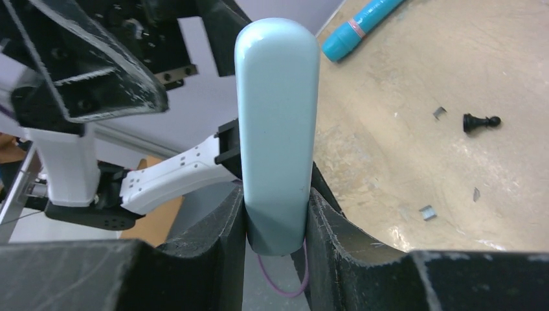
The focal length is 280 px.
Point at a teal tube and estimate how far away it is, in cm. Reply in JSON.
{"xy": [344, 39], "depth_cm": 46.5}
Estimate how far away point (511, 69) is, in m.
0.301
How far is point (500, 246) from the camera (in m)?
0.261
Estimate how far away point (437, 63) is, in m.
0.367
